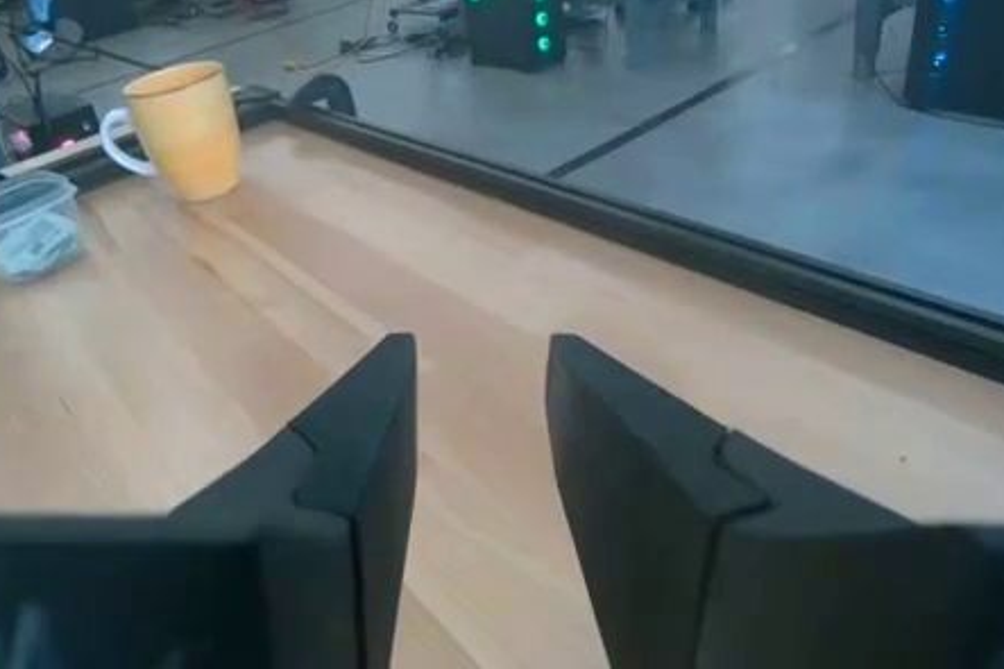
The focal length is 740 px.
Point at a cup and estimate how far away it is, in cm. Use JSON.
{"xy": [180, 112], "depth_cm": 59.6}
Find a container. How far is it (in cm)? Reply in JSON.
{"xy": [19, 218], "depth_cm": 54.4}
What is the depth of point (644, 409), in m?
0.081
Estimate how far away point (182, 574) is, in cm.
3.4
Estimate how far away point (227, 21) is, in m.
4.266
